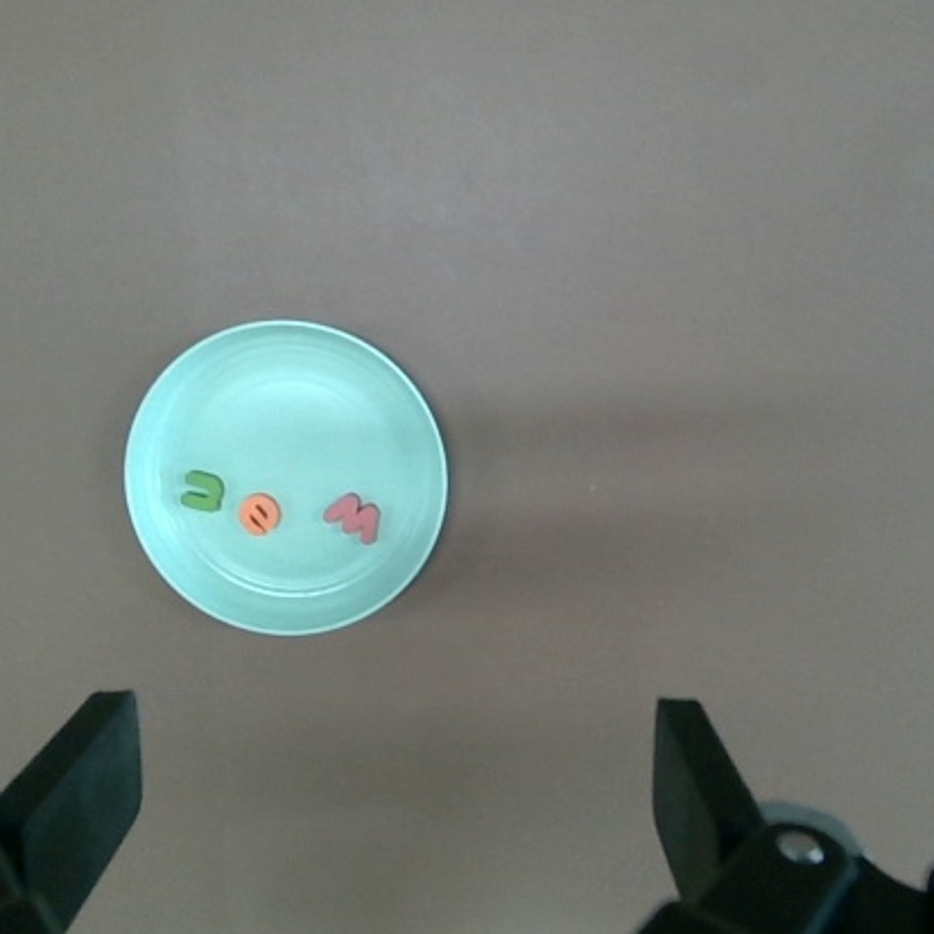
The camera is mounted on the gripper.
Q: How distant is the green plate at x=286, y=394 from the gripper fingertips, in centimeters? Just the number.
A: 40.6
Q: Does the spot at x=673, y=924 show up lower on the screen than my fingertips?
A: yes
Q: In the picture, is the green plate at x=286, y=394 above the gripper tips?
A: yes
